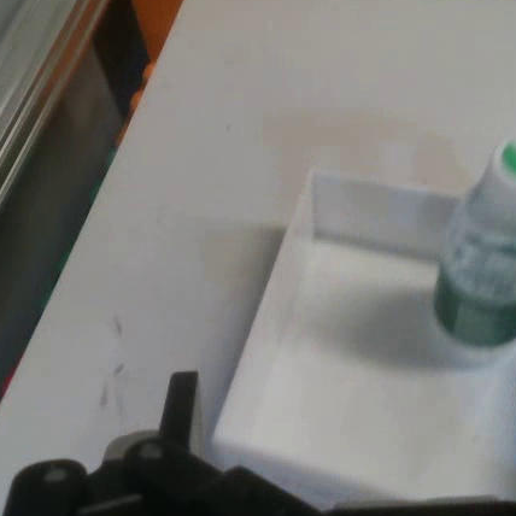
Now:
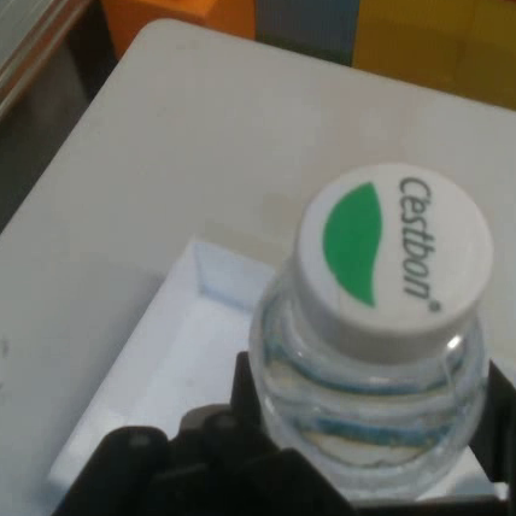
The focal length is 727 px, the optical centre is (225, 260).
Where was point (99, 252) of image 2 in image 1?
[195, 215]
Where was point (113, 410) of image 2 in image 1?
[260, 364]
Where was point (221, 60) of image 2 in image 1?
[278, 7]
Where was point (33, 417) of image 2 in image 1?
[163, 393]
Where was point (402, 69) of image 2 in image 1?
hidden
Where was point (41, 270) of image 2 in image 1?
[137, 242]
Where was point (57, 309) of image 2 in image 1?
[163, 279]
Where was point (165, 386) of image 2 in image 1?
[300, 339]
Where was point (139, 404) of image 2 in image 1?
[276, 361]
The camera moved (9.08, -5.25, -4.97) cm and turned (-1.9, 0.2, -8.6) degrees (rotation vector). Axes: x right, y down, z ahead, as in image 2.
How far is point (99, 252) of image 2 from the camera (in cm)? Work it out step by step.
Same point in image 1: (195, 215)
Lens distortion: small
Corrected for the turn = (195, 215) rotated by (1.9, -0.2, 8.6) degrees = (201, 187)
Parallax in x = 201 − 99 = 102 px
Pixels from centre = 201 − 225 = -24 px
Depth = (focal length × move right − pixels from centre × move ahead) ÷ parallax = (727 × 9.08 − (-24) × (-4.97)) ÷ 102 = (6601.16 − 119.28) ÷ 102 = 6481.88 ÷ 102 = 63.5 cm
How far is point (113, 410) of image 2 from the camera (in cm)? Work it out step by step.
Same point in image 1: (260, 364)
Lens distortion: small
Corrected for the turn = (260, 364) rotated by (1.9, -0.2, 8.6) degrees = (243, 343)
Parallax in x = 243 − 113 = 130 px
Pixels from centre = 243 − 225 = 18 px
Depth = (focal length × move right − pixels from centre × move ahead) ÷ parallax = (727 × 9.08 − 18 × (-4.97)) ÷ 130 = (6601.16 − (-89.46)) ÷ 130 = 6690.62 ÷ 130 = 51.5 cm
